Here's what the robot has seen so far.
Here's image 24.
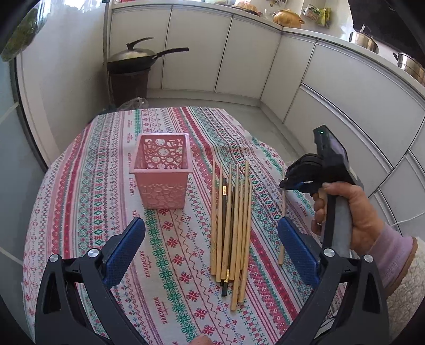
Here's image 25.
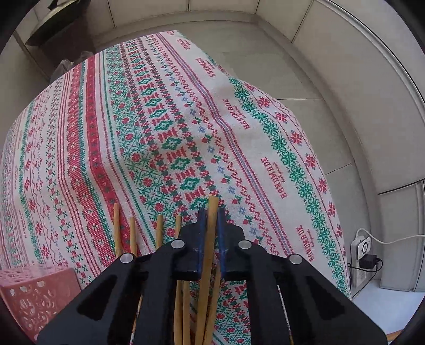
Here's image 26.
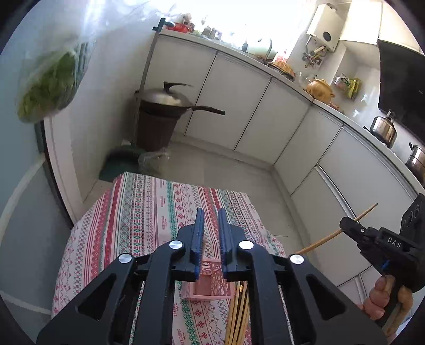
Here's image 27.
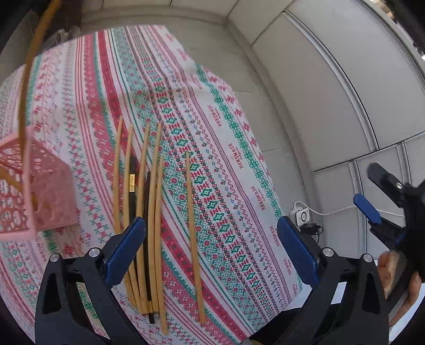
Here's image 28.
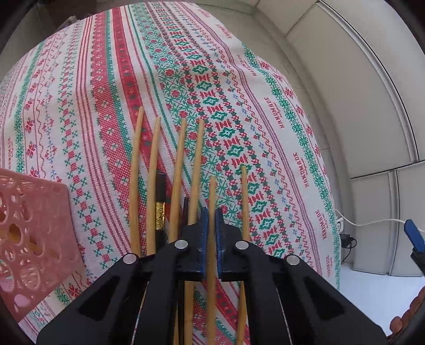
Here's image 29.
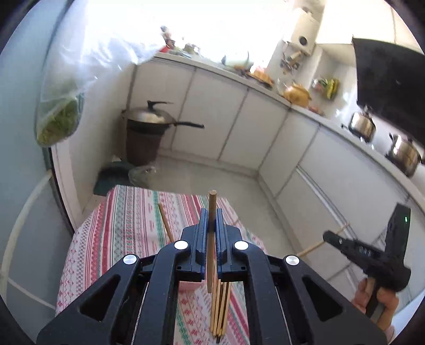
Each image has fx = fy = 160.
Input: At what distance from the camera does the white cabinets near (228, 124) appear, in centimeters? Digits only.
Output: 119.2
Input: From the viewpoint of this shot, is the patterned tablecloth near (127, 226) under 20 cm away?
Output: Nope.
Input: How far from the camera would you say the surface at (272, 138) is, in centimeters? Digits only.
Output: 130.3
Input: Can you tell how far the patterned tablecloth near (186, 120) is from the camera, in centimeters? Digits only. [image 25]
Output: 13.6
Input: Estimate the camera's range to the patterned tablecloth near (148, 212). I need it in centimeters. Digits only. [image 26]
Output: 39.7
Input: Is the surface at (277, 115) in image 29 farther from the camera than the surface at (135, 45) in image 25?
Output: Yep.
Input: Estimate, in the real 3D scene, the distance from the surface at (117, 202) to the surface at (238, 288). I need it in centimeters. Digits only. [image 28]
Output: 12.6
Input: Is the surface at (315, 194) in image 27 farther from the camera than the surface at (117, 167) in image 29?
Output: Nope.
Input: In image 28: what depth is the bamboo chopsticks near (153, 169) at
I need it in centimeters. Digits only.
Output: 11.4
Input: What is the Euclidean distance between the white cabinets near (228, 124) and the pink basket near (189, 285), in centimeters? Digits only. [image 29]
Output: 110.5
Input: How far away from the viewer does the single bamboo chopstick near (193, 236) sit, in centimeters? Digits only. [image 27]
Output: 18.1
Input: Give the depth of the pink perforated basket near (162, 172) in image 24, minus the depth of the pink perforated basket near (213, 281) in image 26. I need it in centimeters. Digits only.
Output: -11.5
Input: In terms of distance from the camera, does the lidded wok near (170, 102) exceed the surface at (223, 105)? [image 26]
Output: Nope.
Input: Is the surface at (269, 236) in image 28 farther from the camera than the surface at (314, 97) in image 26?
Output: Nope.
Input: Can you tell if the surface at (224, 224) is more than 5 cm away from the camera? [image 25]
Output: Yep.
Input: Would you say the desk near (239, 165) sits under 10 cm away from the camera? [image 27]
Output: Nope.
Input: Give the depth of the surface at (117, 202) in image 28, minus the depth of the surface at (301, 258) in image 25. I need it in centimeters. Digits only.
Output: 4.4
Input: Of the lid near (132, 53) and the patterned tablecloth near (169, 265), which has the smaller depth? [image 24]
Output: patterned tablecloth
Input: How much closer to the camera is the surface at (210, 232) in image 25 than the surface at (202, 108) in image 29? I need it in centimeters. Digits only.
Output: 98.5
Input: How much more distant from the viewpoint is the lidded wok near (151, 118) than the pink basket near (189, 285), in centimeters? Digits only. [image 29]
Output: 52.7
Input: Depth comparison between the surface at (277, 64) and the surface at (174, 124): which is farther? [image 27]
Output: surface at (277, 64)
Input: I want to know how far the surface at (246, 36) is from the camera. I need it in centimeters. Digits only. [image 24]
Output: 82.8
